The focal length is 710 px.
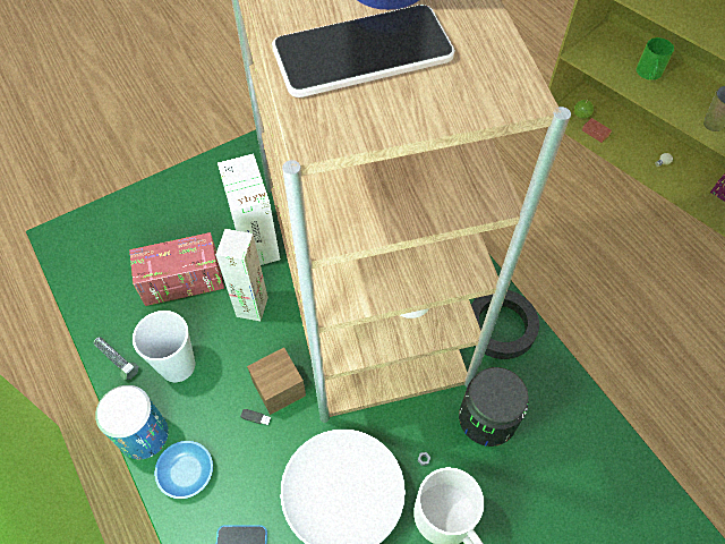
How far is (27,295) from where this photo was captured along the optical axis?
2.006 meters

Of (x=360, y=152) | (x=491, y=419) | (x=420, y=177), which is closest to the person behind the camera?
(x=360, y=152)

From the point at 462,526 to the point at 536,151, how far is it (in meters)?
1.556

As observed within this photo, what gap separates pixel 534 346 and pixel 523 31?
178.0 centimetres

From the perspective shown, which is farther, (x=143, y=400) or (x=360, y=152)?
(x=143, y=400)

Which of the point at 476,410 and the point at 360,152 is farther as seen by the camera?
the point at 476,410

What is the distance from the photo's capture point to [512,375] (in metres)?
0.980

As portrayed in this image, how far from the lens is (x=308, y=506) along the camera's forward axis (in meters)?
0.983

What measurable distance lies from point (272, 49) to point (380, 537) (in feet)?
2.098

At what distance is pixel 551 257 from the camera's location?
2072 millimetres

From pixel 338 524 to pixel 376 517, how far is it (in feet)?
0.177

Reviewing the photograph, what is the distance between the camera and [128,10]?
262.5 centimetres

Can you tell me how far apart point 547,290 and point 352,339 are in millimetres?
1196

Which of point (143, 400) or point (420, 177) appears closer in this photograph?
point (420, 177)

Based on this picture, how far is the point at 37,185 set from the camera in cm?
220.8

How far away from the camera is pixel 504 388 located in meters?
0.970

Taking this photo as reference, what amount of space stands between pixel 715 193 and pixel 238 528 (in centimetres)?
182.9

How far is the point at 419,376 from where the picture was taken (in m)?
1.075

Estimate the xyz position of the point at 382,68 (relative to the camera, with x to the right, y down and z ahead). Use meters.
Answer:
(0.017, -0.171, 0.595)

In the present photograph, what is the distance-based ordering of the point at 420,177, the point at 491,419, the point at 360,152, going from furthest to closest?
the point at 491,419 > the point at 420,177 > the point at 360,152

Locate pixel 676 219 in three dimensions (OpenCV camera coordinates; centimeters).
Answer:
(94.5, -15.8, 214.2)

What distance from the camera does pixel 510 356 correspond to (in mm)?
1096

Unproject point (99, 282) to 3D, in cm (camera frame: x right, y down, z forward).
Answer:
(-43.9, 1.8, 117.4)
